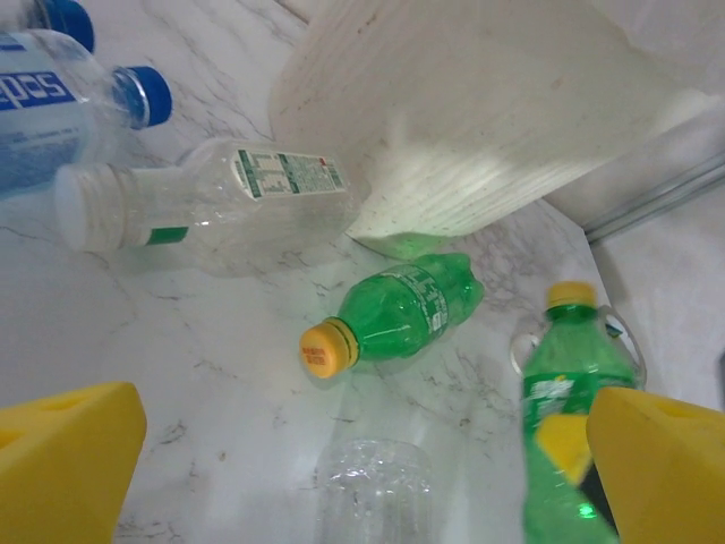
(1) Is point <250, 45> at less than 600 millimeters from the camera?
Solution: yes
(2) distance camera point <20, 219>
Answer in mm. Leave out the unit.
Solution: 210
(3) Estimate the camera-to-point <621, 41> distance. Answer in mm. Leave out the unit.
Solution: 201
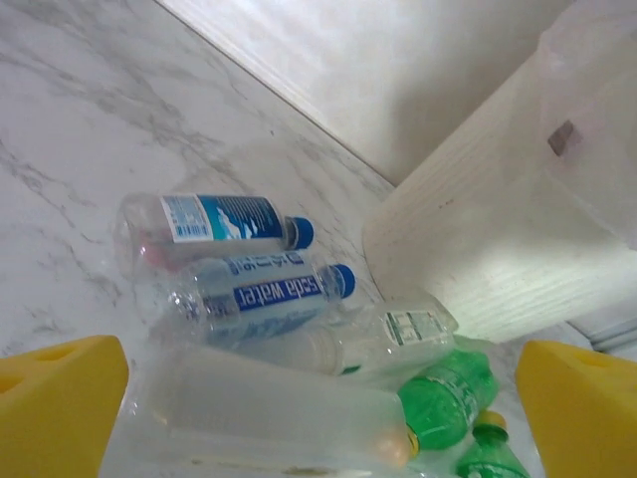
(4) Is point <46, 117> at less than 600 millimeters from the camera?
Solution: yes
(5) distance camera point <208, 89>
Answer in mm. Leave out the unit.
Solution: 454
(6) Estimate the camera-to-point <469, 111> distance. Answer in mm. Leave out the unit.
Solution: 534
